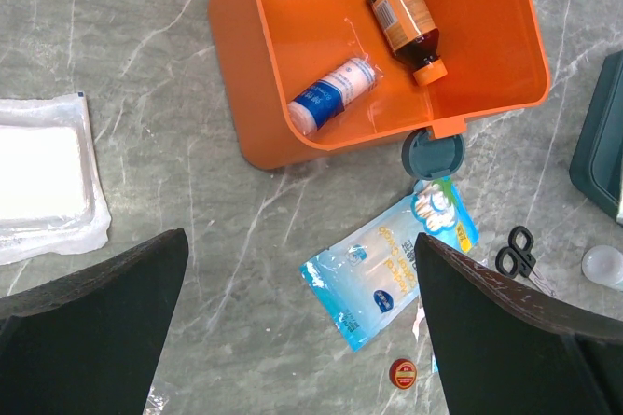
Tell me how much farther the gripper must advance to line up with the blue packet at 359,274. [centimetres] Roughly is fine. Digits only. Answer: 9
